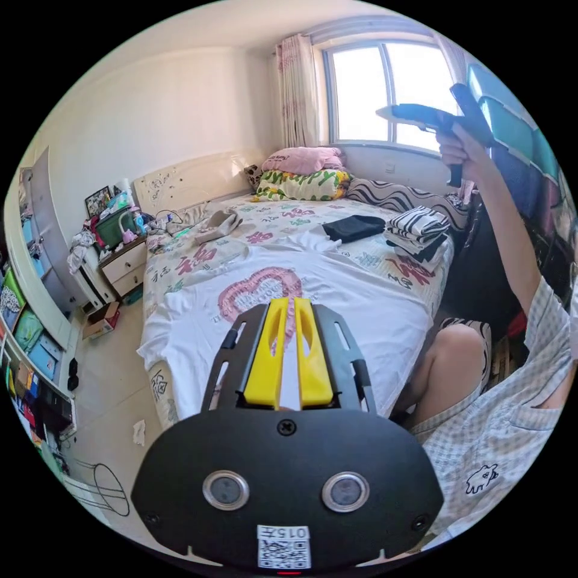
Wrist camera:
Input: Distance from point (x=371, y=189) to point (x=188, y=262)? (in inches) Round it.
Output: About 56 inches, straight-line.
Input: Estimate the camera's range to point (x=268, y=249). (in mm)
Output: Estimated at 662 millimetres.
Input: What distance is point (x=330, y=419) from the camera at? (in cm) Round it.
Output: Estimated at 5 centimetres.
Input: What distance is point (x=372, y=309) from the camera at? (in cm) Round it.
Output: Depth: 40 centimetres.
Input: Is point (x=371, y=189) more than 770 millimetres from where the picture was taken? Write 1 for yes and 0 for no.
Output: 1
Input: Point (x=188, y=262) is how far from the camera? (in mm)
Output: Roughly 685 millimetres.
